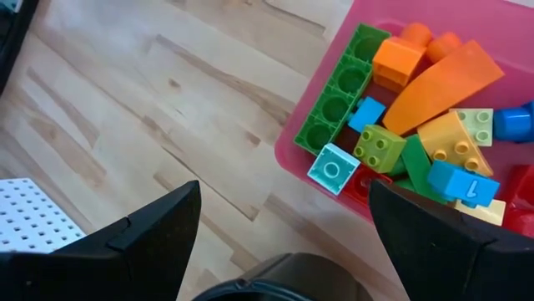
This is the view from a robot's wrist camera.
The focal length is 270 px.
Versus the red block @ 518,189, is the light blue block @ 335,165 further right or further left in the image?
left
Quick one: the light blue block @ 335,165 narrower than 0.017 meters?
no
